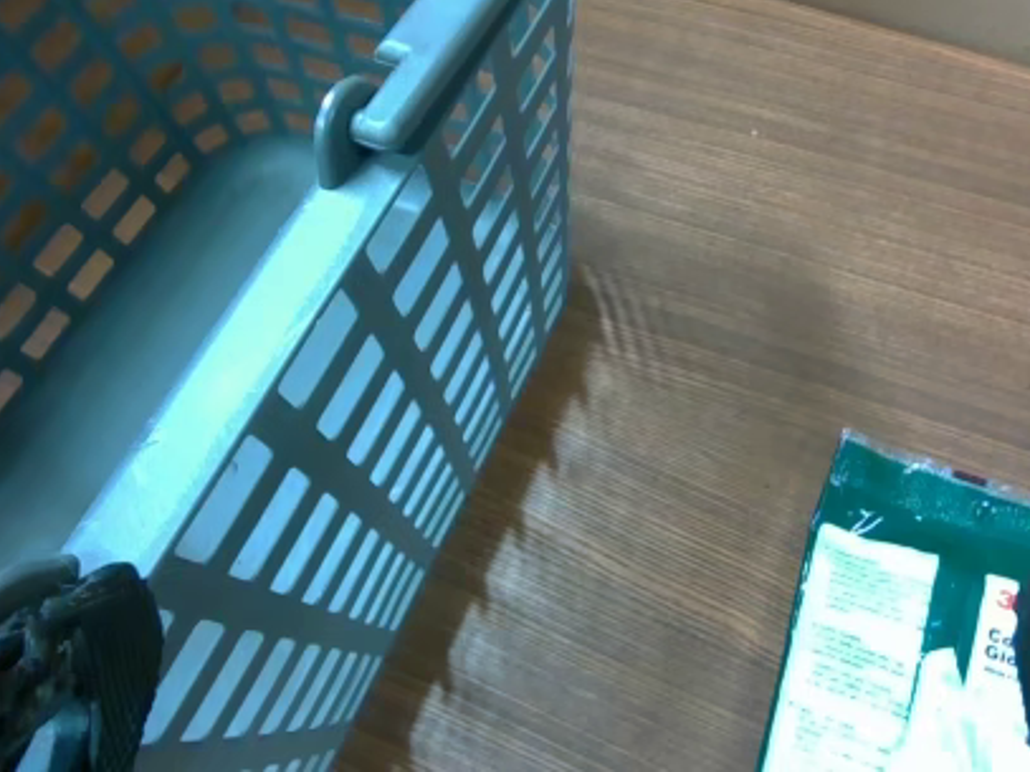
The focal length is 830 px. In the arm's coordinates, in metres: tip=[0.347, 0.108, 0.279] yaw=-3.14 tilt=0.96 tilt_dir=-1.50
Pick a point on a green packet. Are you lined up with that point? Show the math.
Green packet: at (932, 535)
Spot straight below the gripper: (650, 723)
Offset right in the picture ≈ 0.127 m
Offset up in the picture ≈ 0.075 m
Picture right, in the arm's axes = (cos(yaw), sin(yaw)) = (cos(-3.14), sin(-3.14)) = (-1.000, -0.002)
Picture up, in the arm's axes = (-sin(yaw), cos(yaw)) = (0.002, -1.000)
Move = offset right · picture right + offset up · picture up = 0.127 · (-1.000, -0.002) + 0.075 · (0.002, -1.000) = (-0.127, -0.075) m
New position = tip + move = (0.347, 0.108) + (-0.127, -0.075) = (0.220, 0.033) m
Length of the move = √((-0.127)² + (-0.075)²) = 0.147 m
Lined up (within 0.02 m)? 0.147 ≥ 0.02, so no
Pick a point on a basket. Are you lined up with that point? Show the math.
Basket: at (173, 122)
Spot straight below the gripper: (650, 723)
Offset right in the picture ≈ -0.250 m
Offset up in the picture ≈ 0.289 m
Picture right, in the arm's axes = (cos(yaw), sin(yaw)) = (cos(-3.14), sin(-3.14)) = (-1.000, -0.002)
Picture up, in the arm's axes = (-sin(yaw), cos(yaw)) = (0.002, -1.000)
Move = offset right · picture right + offset up · picture up = -0.250 · (-1.000, -0.002) + 0.289 · (0.002, -1.000) = (0.251, -0.288) m
New position = tip + move = (0.347, 0.108) + (0.251, -0.288) = (0.598, -0.180) m
Length of the move = √(0.251² + (-0.288)²) = 0.382 m
Lined up (within 0.02 m)? 0.382 ≥ 0.02, so no
